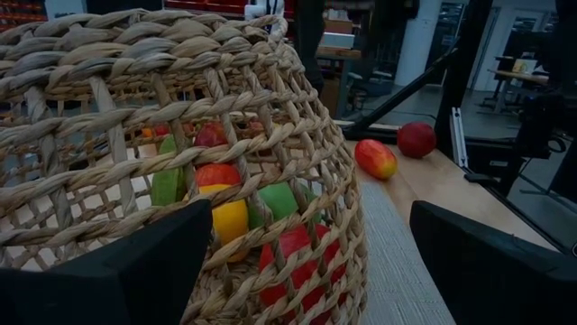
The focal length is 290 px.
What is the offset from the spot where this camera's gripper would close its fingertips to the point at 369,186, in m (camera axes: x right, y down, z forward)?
(0.128, 0.018, 0.406)

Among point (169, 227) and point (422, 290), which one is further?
point (422, 290)

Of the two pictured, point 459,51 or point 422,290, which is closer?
point 422,290

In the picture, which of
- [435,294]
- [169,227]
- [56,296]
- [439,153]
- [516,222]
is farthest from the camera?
[439,153]

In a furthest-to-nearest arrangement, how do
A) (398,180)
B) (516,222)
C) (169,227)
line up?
(398,180)
(516,222)
(169,227)

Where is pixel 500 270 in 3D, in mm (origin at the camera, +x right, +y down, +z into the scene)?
(50, 25, 69)

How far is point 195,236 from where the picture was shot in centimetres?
9.0

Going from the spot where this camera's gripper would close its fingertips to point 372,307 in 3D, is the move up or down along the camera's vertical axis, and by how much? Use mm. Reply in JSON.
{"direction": "down", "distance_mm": 117}

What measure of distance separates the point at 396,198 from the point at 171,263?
0.46m

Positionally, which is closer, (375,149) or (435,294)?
(435,294)

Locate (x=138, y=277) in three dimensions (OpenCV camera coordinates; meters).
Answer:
(-0.033, 0.024, 0.062)

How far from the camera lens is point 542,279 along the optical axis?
5.9 cm

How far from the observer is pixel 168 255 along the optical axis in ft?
0.24

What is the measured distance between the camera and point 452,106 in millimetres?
671

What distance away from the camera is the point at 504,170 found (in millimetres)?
761

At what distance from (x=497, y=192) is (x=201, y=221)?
61.7cm

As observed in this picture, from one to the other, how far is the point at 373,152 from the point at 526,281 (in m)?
0.51

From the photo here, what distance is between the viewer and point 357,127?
2.546 ft

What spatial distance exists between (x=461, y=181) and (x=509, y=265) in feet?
1.96

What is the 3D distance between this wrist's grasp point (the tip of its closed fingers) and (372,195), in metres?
0.40

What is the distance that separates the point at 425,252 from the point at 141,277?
3.38 inches

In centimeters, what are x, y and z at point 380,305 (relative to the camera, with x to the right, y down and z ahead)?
(8.8, 13.7, 28.3)

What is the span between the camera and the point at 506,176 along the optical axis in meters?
0.74

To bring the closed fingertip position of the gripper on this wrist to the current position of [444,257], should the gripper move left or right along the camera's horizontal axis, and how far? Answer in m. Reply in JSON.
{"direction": "right", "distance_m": 0.037}

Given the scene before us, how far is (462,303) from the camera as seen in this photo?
0.270 ft

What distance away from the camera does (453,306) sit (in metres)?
0.09

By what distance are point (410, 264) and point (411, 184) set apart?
0.23m
